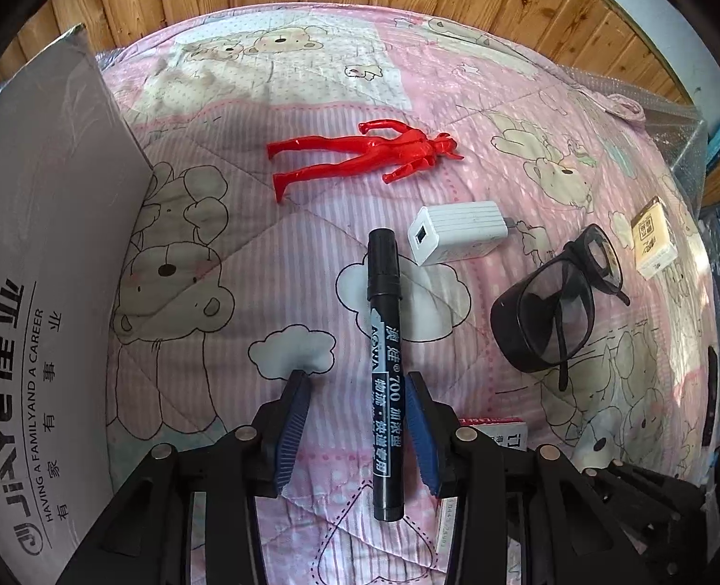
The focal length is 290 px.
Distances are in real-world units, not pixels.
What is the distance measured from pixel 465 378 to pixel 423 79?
25.0 centimetres

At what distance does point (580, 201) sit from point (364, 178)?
195 mm

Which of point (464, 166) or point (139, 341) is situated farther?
point (464, 166)

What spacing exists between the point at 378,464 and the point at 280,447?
0.172 feet

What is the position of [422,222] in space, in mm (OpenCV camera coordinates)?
(30, -33, 132)

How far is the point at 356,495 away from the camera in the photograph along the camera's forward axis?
10.8 centimetres

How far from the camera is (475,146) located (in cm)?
18.6

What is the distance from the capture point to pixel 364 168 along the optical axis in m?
0.153

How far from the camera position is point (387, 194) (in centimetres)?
15.7

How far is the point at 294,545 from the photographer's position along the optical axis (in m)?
0.095

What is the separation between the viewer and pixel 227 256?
0.438 feet

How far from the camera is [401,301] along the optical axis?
0.454 feet

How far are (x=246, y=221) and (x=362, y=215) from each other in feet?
0.202

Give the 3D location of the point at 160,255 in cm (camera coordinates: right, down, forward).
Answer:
(-10.7, -2.1, 12.8)

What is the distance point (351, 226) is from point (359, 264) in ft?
0.071

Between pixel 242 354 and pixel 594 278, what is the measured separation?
0.211m

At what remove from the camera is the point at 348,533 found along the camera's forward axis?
0.100m

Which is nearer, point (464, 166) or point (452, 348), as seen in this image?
point (452, 348)

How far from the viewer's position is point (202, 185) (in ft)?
0.472

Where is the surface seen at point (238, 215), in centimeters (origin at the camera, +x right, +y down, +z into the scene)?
(-6.5, -4.1, 14.1)

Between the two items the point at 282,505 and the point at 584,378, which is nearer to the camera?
the point at 282,505
